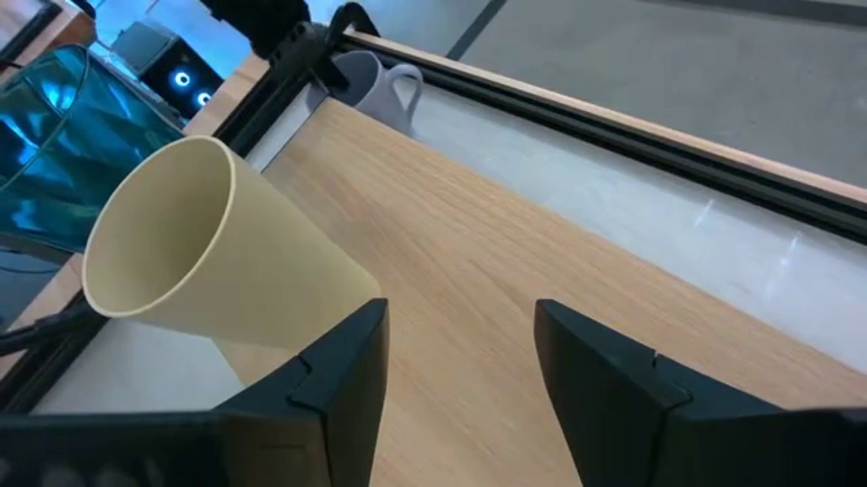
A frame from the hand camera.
The horizontal offset in the image from the tool tip to the shelf board located at (x=542, y=244) is 5.0 centimeters right.
The cream cup located at (x=205, y=257) sits 9.4 centimeters from the gripper's fingertips.
Only counting the approach direction, the shelf board located at (x=542, y=244) is forward of the fingertip plane by 13.1 centimeters.
